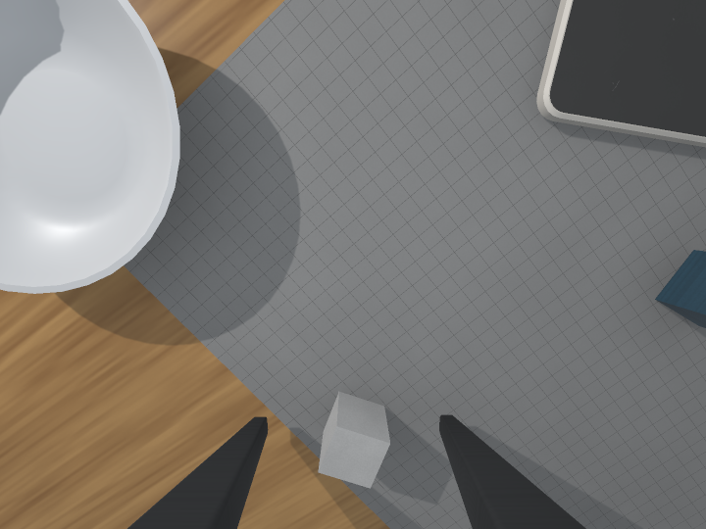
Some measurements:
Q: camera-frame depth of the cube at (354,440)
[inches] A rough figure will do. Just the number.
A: 6
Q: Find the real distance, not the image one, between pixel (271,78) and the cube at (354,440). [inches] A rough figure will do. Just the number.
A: 7
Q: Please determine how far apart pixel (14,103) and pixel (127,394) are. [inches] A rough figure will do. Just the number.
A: 6
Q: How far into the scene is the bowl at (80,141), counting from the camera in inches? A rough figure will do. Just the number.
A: 6
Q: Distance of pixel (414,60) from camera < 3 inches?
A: no
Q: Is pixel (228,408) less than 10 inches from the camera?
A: yes
